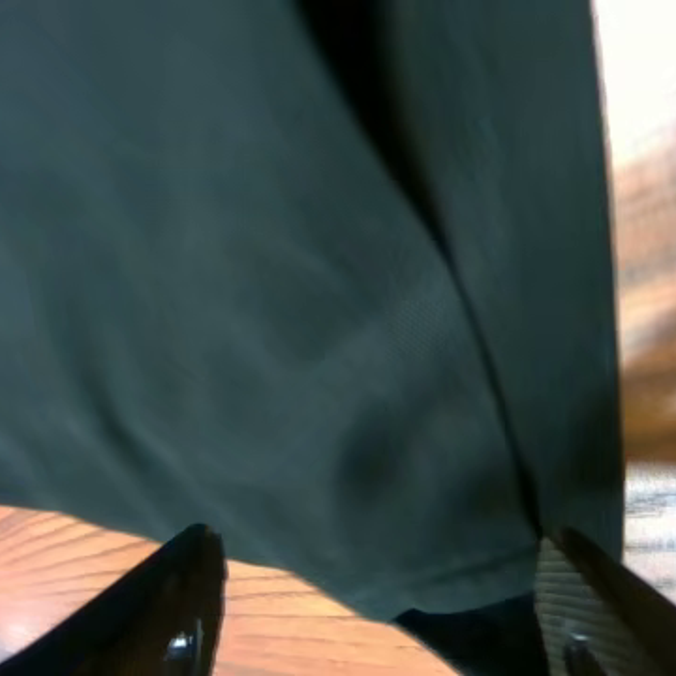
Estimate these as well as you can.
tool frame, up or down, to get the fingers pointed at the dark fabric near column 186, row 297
Move the gripper up.
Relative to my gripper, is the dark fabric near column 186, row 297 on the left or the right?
Left, as far as I can tell.
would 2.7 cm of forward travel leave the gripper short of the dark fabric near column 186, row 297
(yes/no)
yes
